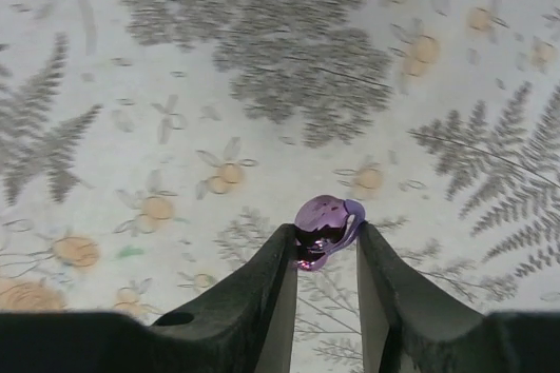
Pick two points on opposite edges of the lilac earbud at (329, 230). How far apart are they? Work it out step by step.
True size: about 1.9 cm
Endpoints: (329, 195), (329, 255)
Size in the image = 255 - 195 = 60 px
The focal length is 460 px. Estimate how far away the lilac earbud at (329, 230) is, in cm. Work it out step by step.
Distance from the camera = focal length * true size / size in the image = 460 * 1.9 / 60 = 14.6 cm
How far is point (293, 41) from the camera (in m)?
0.177
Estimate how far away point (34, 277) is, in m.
0.209
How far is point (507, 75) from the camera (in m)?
0.192
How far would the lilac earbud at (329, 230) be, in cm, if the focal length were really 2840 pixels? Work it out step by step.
Distance from the camera = focal length * true size / size in the image = 2840 * 1.9 / 60 = 89.9 cm
